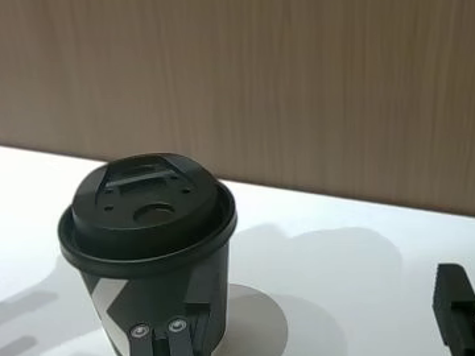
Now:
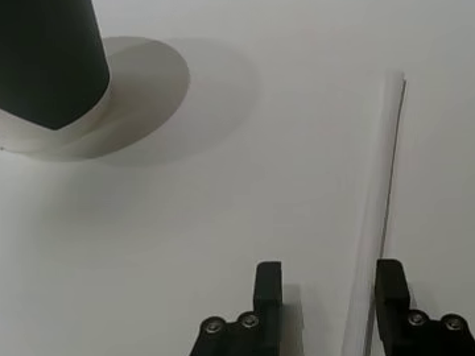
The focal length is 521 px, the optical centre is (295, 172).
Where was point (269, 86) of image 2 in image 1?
out of view
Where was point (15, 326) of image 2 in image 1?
out of view
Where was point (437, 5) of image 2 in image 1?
out of view
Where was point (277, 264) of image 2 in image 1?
out of view
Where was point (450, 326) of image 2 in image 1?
on the gripper
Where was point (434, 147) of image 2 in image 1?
out of view
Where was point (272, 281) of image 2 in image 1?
out of view
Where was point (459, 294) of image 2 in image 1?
out of view
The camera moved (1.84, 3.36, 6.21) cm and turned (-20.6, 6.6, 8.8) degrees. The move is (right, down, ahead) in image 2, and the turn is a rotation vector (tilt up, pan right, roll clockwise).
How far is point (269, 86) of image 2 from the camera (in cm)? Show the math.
Same point in image 1: out of view, so can't triangulate
Estimated depth ≈ 25.8 cm
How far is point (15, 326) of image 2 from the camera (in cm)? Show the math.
Same point in image 1: out of view, so can't triangulate
Estimated depth ≈ 18.2 cm
